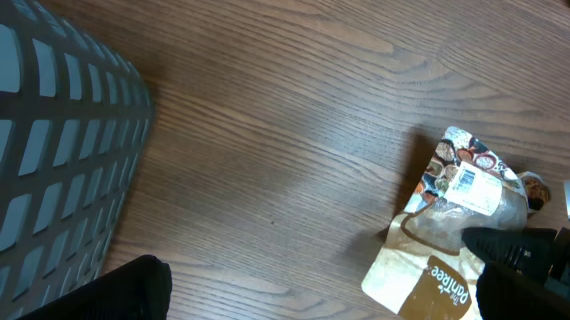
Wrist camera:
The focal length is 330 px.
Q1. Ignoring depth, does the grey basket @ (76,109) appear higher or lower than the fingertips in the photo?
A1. The grey basket @ (76,109) is higher in the photo.

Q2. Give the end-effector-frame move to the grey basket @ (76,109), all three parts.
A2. Shift 12.4 centimeters to the left, 2.4 centimeters up and 8.7 centimeters forward.

